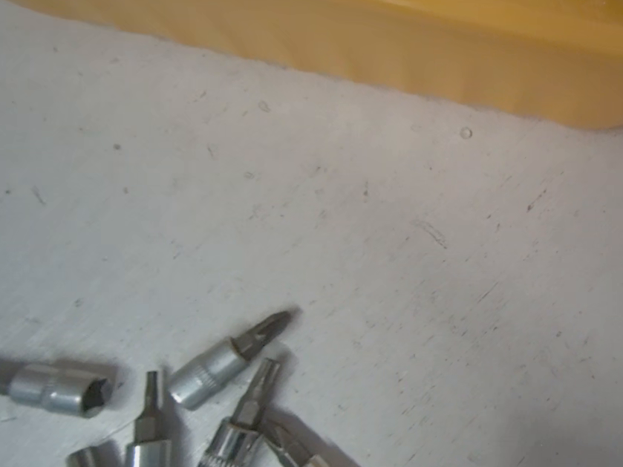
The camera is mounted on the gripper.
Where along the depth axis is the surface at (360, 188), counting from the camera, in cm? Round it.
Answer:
It's about 16 cm away.
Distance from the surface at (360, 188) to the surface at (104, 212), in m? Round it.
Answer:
roughly 0.07 m
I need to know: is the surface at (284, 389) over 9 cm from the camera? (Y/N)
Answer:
Y
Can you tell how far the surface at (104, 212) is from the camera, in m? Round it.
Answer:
Maybe 0.17 m.
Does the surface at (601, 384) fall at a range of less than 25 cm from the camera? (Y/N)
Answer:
Y
